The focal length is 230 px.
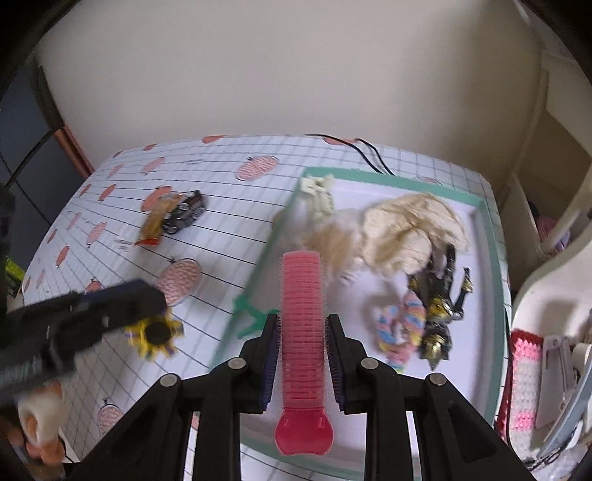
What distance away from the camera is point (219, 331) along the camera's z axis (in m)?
0.202

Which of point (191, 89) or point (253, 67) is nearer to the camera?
point (253, 67)

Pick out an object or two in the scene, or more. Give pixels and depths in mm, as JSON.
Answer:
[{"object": "plain cream wall", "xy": [278, 74], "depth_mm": 343}, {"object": "green-rimmed tray", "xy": [494, 259], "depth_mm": 167}, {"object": "table", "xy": [229, 237], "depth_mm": 265}]

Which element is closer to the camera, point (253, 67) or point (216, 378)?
point (216, 378)

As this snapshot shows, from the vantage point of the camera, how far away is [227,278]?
0.234 meters

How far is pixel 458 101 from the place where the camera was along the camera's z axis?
0.807 ft

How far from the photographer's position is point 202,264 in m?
0.249

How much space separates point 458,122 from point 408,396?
0.440 metres

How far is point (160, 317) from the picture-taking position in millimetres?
109

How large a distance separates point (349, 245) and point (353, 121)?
0.328 meters

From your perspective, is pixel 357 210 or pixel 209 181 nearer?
pixel 357 210

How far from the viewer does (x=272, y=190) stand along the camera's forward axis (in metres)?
0.301

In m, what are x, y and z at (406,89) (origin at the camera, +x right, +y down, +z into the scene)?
(0.185, -0.298, 0.280)

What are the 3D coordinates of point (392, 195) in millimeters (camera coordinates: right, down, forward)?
(112, -79, 254)

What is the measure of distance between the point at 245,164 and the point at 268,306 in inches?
10.09

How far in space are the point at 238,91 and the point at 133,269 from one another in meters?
0.431

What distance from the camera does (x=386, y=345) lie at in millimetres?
149

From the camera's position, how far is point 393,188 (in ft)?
0.818
